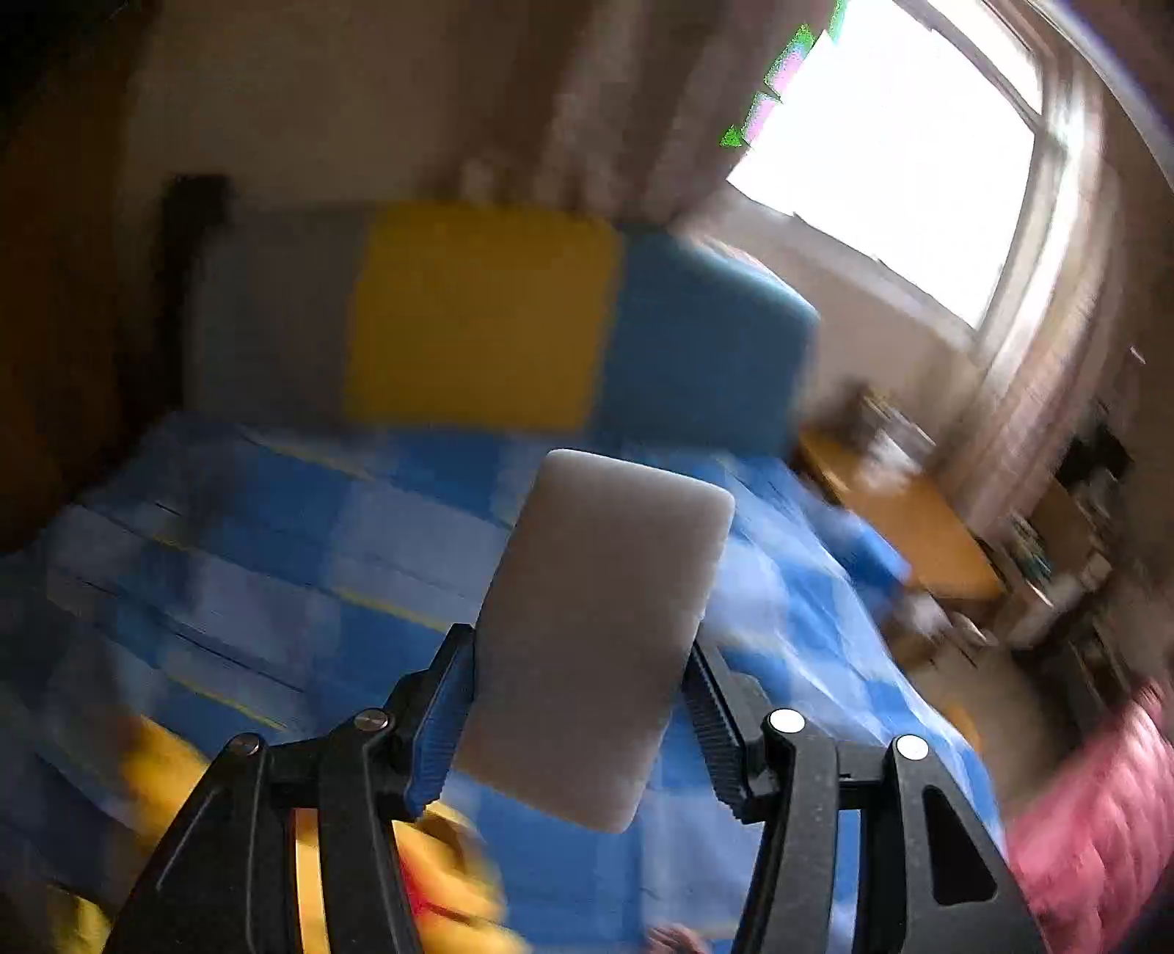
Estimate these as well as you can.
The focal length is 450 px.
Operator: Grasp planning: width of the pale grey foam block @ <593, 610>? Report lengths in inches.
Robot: 2.1 in
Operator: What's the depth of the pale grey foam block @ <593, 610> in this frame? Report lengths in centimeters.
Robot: 11.0 cm
